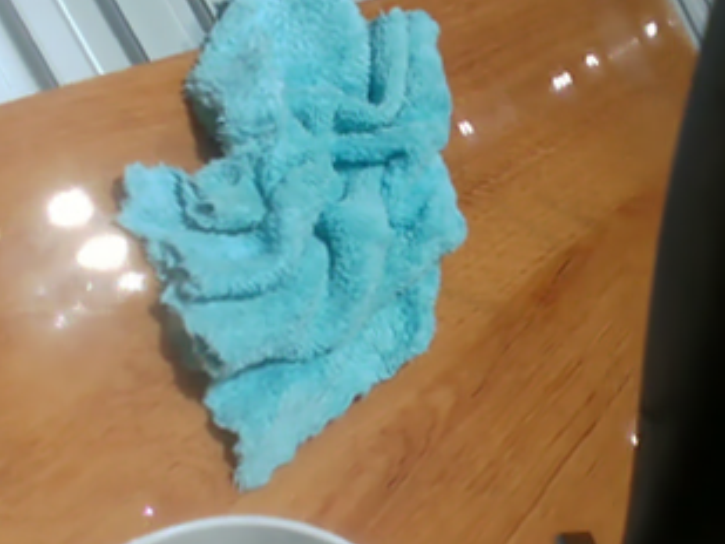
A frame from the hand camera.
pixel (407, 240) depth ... 47.1cm
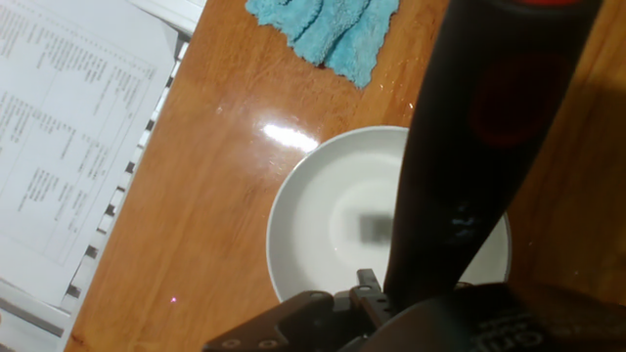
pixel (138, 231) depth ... 42.6cm
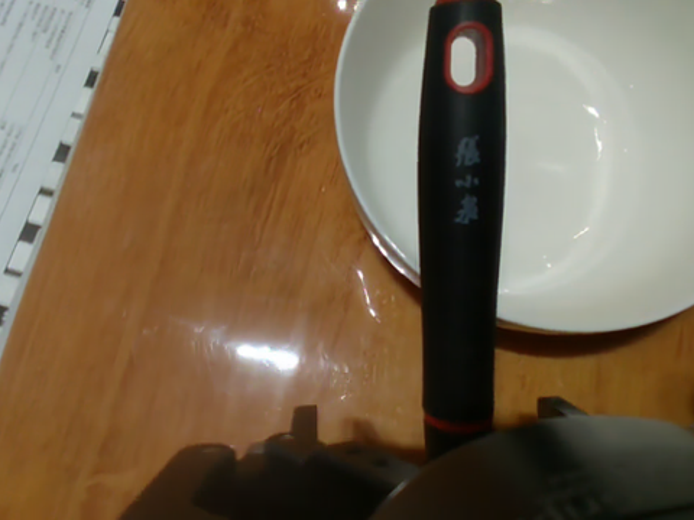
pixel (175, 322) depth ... 33.0cm
